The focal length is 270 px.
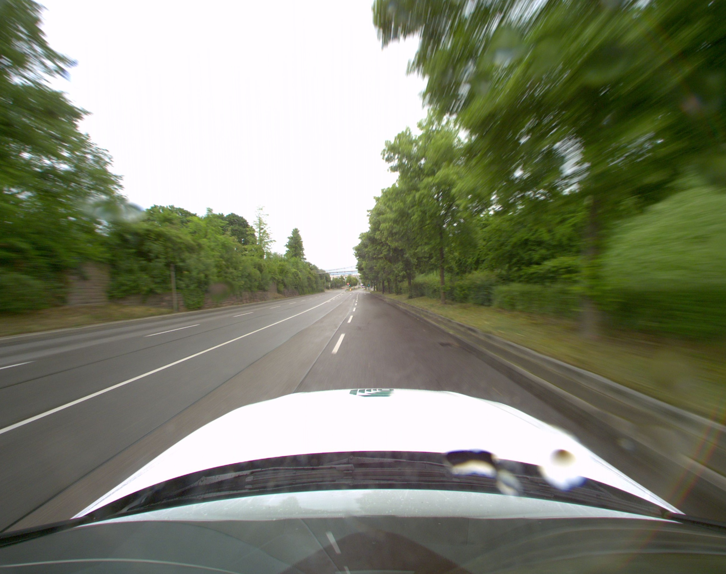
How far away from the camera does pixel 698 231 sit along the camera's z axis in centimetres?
895

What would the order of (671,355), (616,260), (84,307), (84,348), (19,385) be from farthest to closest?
(84,307) → (616,260) → (84,348) → (19,385) → (671,355)

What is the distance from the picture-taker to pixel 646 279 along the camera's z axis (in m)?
4.44

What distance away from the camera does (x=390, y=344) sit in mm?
7195

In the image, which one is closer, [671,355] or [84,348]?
[671,355]

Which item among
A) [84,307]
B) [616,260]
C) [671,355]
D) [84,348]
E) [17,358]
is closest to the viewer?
[671,355]

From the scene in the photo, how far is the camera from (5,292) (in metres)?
9.51

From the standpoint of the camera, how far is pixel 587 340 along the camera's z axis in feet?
15.8

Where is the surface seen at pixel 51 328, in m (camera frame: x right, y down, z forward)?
(-11.39, 1.52, 9.76)

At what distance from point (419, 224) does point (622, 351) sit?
968 cm

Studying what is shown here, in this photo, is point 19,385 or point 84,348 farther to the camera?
point 84,348

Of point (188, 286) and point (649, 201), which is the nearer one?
point (649, 201)

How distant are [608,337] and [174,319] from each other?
681 inches

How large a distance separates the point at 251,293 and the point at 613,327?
2817 cm

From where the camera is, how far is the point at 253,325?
11680 mm

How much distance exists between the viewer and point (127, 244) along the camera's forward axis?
16047 mm

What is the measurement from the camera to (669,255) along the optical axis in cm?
903

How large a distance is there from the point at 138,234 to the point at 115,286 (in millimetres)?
3267

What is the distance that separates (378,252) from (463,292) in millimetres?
10564

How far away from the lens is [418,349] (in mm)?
6560

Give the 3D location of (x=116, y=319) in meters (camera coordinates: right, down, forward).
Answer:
(-11.42, 1.52, 12.32)

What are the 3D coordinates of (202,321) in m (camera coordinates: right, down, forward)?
(-8.22, 1.74, 13.52)

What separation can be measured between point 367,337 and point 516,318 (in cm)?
426
